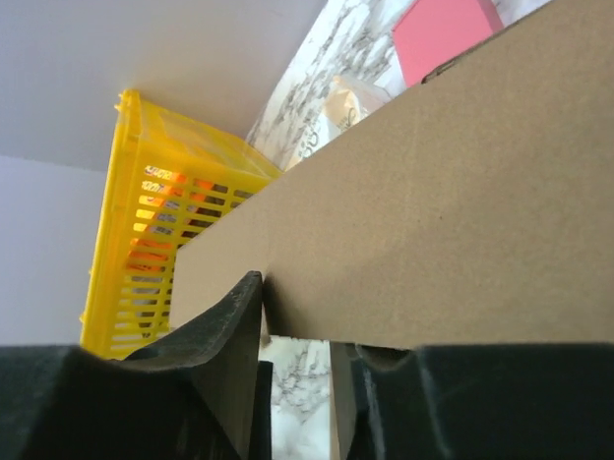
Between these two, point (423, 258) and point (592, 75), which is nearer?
point (592, 75)

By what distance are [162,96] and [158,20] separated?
15.6cm

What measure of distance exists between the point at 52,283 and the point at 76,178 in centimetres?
24.3

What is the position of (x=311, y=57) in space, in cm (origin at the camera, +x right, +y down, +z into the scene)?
(0.7, -26.6, 59.3)

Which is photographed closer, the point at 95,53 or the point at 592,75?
the point at 592,75

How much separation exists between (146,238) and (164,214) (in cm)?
3.2

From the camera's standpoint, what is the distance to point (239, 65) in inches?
26.35

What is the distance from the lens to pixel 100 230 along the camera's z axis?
1.250 feet

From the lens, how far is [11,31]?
0.563m

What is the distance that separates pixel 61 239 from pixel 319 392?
25.20 inches

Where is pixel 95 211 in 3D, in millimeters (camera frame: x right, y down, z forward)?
(-459, -40, 838)

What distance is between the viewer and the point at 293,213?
0.145 m

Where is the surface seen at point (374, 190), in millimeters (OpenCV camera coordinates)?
(19, -11, 109)

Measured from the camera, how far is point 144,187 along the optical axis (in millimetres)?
402

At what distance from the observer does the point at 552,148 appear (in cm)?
7.0

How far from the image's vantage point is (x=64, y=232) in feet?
2.587

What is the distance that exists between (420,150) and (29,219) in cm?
88.7

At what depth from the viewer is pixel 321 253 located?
0.410 feet

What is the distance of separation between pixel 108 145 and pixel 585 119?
35.06 inches

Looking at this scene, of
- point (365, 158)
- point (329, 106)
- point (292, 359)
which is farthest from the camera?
point (292, 359)

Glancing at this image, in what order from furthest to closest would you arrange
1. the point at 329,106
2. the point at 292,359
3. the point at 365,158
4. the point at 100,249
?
the point at 292,359 → the point at 100,249 → the point at 329,106 → the point at 365,158

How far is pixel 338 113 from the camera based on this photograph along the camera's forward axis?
34.8 centimetres
